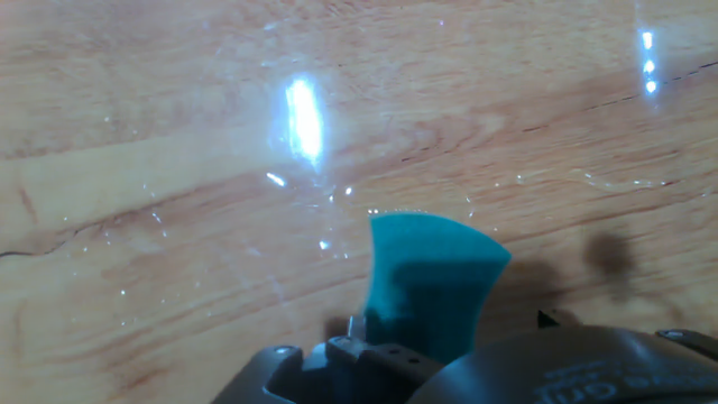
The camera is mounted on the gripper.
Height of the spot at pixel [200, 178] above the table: 0 cm
